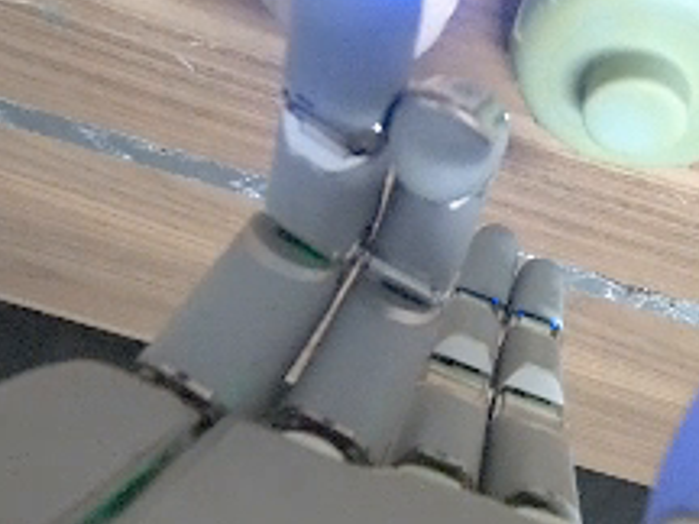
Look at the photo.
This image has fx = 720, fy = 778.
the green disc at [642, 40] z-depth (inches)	5.8
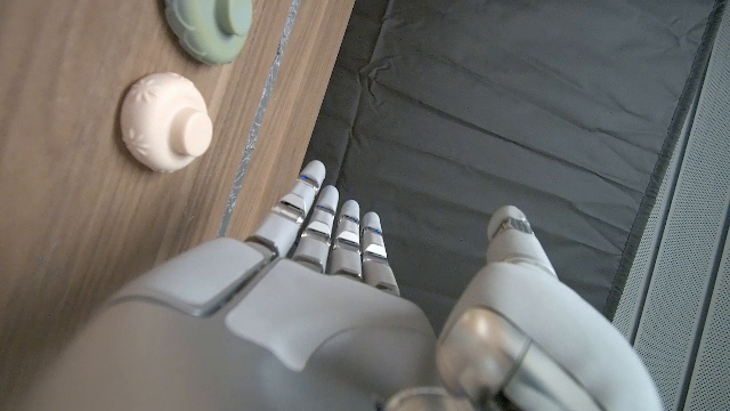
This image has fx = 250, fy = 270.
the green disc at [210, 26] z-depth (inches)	5.5
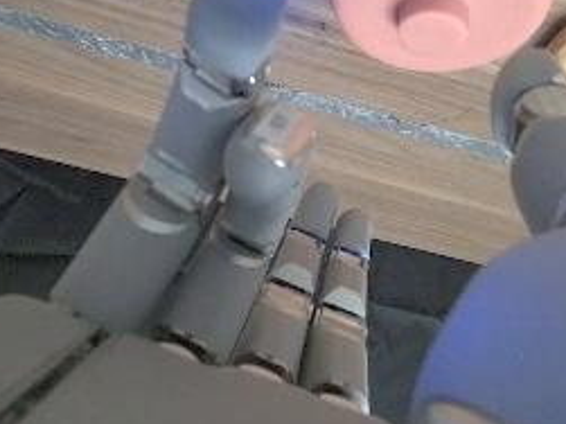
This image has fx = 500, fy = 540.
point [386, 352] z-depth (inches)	22.3
